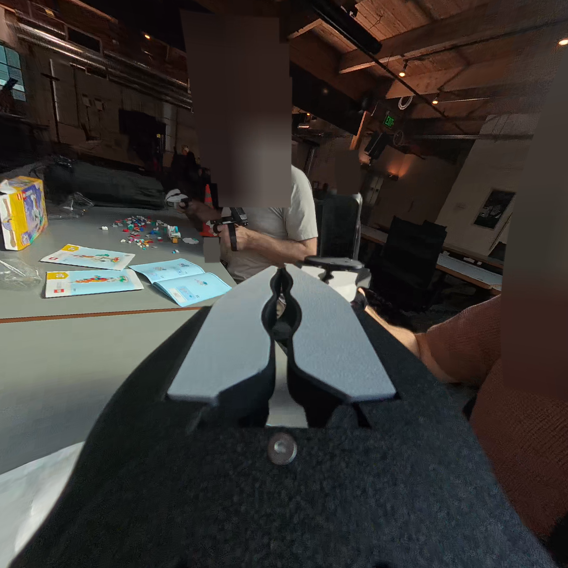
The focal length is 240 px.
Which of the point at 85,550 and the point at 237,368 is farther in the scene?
the point at 237,368

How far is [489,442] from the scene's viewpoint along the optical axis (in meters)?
0.299

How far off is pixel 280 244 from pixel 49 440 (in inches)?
29.67

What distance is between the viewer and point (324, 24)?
12.588ft

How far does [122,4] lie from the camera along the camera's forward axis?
317.0 centimetres

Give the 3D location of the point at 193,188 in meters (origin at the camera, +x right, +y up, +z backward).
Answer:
(-0.824, 0.870, -2.159)

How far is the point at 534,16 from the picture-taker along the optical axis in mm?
2536

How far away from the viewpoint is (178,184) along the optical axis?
2.160 metres

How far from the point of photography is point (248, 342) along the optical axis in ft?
0.261

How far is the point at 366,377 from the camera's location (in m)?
0.068

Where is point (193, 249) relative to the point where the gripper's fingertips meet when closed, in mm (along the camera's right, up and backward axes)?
(-345, 122, -766)

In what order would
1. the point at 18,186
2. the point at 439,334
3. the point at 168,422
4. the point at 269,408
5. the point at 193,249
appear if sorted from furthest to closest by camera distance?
the point at 193,249
the point at 18,186
the point at 439,334
the point at 269,408
the point at 168,422

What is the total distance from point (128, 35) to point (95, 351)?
729.3 centimetres

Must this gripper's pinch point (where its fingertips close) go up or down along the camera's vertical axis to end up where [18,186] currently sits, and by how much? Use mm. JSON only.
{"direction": "up", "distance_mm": 240}

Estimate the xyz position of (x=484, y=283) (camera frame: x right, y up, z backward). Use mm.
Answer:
(1286, 5, -1527)

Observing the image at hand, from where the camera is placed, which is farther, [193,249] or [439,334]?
[193,249]

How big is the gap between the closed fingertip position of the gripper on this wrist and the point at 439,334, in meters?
0.422

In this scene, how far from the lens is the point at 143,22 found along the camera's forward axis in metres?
3.343

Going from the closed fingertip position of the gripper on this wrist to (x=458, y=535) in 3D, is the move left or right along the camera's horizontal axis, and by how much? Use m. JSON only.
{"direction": "right", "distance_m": 0.029}

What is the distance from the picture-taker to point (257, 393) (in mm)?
71

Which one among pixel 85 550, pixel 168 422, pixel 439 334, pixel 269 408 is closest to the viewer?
pixel 85 550

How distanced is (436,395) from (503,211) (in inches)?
249.84

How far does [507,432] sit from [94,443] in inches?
15.97

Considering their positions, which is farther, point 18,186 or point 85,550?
point 18,186

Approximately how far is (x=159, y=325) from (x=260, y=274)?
1.505 feet

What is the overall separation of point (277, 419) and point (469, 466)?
362mm

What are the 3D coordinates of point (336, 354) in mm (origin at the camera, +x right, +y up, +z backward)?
(16, -22, -75)
